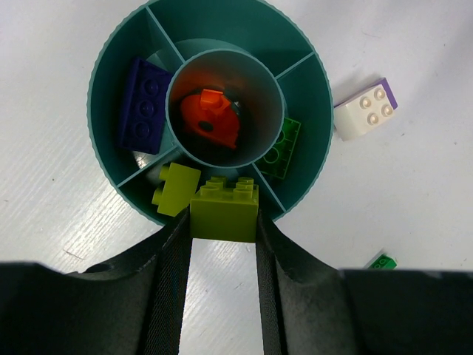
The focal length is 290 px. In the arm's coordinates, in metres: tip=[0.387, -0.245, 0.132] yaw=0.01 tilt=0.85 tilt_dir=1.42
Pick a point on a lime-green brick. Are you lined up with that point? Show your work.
Lime-green brick: pixel (225, 210)
Going straight down, the gripper lands at: (223, 213)
Error right in the picture ≈ -0.001 m
Error up in the picture ≈ 0.003 m
Picture right, in the arm's axes = (cos(yaw), sin(yaw)) = (cos(0.01), sin(0.01)) = (1.000, 0.010)
Picture up, in the arm's axes = (-sin(yaw), cos(yaw)) = (-0.010, 1.000)
Move = error right × picture right + error up × picture up = -0.001 × (1.000, 0.010) + 0.003 × (-0.010, 1.000) = (-0.001, 0.003) m
New position = tip + move = (0.387, -0.245) + (-0.001, 0.003) = (0.386, -0.242) m
Length of the move = √((-0.001)² + 0.003²) = 0.003 m
Lined up (within 0.02 m)? 0.003 < 0.02, so yes
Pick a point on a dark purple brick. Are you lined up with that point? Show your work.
Dark purple brick: pixel (144, 106)
Going straight down, the gripper lands at: (223, 213)
Error right in the picture ≈ -0.049 m
Error up in the picture ≈ 0.066 m
Picture right, in the arm's axes = (cos(yaw), sin(yaw)) = (cos(0.01), sin(0.01)) = (1.000, 0.010)
Picture up, in the arm's axes = (-sin(yaw), cos(yaw)) = (-0.010, 1.000)
Move = error right × picture right + error up × picture up = -0.049 × (1.000, 0.010) + 0.066 × (-0.010, 1.000) = (-0.050, 0.066) m
New position = tip + move = (0.387, -0.245) + (-0.050, 0.066) = (0.337, -0.179) m
Length of the move = √((-0.050)² + 0.066²) = 0.083 m
Lined up (within 0.02 m)? 0.083 ≥ 0.02, so no
